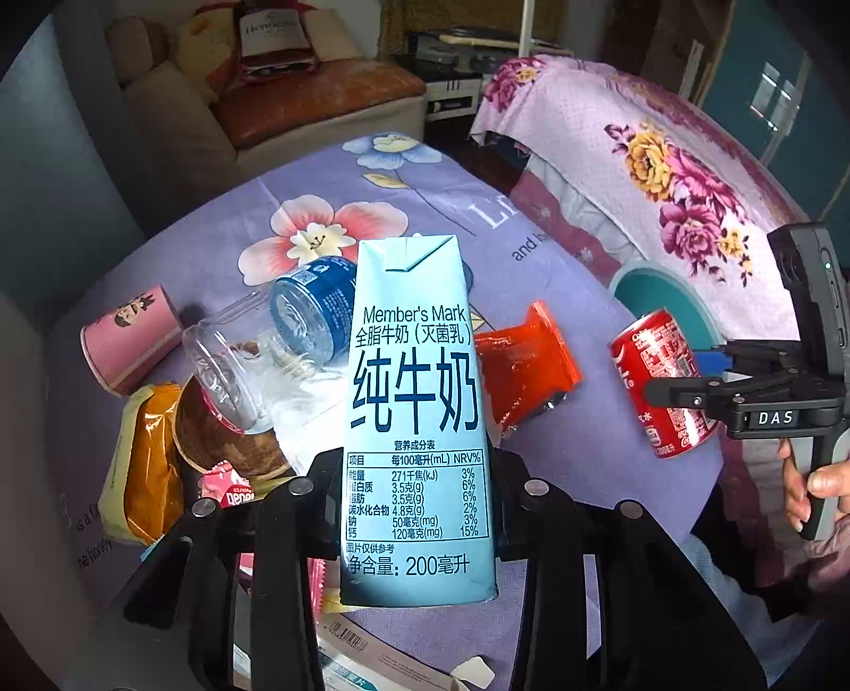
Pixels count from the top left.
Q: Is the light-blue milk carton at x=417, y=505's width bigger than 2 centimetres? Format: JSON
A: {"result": true}
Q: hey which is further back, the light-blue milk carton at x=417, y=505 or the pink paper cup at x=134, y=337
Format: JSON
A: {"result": "pink paper cup"}
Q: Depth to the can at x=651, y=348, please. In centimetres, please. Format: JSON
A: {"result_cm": 16.5}
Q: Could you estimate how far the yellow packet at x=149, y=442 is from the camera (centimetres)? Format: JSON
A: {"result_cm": 17.0}
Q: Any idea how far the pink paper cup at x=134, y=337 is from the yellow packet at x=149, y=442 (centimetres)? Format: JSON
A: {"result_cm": 7.9}
